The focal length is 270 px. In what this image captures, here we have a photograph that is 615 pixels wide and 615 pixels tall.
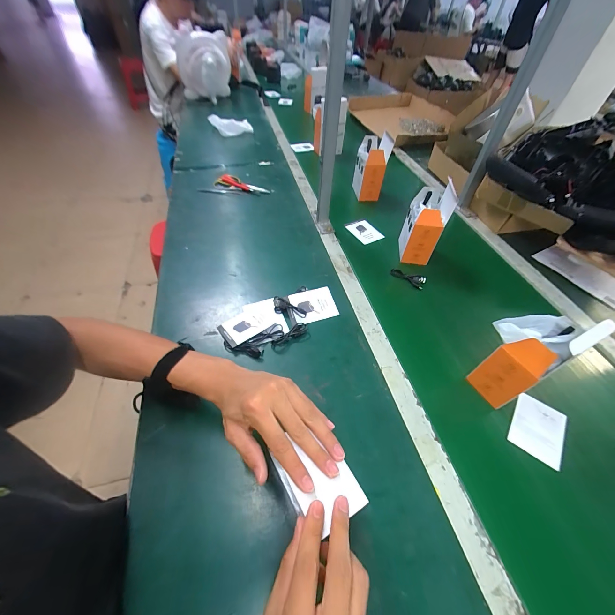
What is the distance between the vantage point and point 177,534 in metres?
0.329

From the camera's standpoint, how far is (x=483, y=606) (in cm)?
30.5

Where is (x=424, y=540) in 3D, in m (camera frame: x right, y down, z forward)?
(0.145, 0.290, 0.342)

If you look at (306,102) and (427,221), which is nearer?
(427,221)

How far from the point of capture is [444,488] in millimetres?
373

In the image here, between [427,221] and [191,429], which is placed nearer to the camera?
[191,429]

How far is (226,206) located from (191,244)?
0.595ft

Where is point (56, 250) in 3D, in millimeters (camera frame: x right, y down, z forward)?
(-1580, -358, 1728)

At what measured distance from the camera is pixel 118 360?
36.1 cm

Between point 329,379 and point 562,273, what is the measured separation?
62.6 cm

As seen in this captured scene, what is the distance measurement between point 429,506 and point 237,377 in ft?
0.997

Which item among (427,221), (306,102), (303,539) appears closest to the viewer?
(303,539)

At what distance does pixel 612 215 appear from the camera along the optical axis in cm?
58.5

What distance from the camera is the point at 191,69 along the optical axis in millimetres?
1234

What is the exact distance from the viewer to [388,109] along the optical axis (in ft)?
4.525

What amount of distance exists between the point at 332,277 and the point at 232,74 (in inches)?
54.25

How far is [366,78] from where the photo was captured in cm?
164.5

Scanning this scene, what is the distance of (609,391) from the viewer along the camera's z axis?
48.4cm

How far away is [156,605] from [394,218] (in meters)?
0.979

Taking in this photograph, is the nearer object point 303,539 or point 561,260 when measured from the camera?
point 303,539

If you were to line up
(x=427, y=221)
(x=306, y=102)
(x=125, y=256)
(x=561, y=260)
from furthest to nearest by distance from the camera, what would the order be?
(x=125, y=256) → (x=306, y=102) → (x=561, y=260) → (x=427, y=221)

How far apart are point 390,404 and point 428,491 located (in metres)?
0.121

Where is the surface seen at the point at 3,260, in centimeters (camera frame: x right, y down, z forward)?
(-187.4, -28.8, 169.8)
